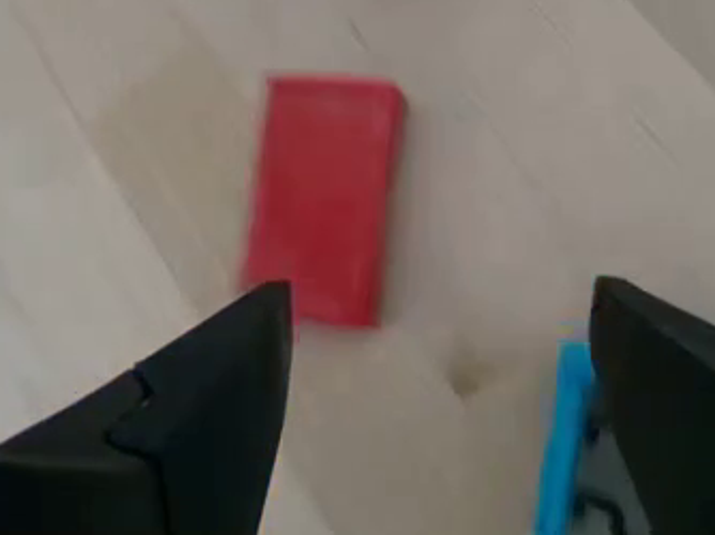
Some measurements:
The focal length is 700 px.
the red block located at (326,197) from gripper fingertips: 68 mm.
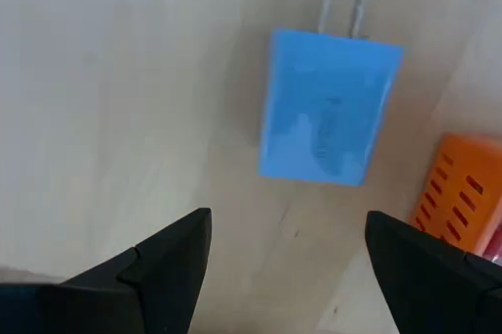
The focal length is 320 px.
the blue block located at (330,107) from gripper fingertips: 44 mm.
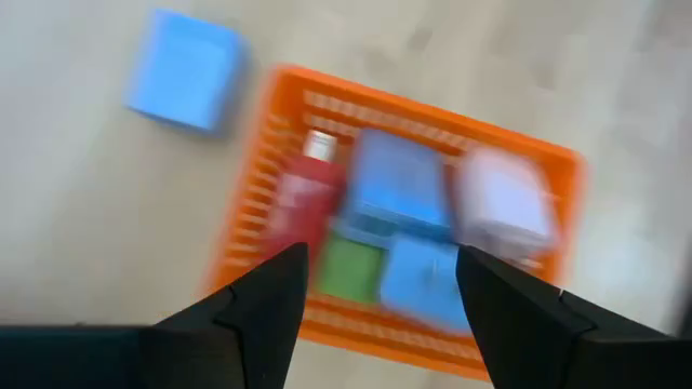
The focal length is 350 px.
the orange tray located at (251,195) from gripper fingertips: 76 mm.
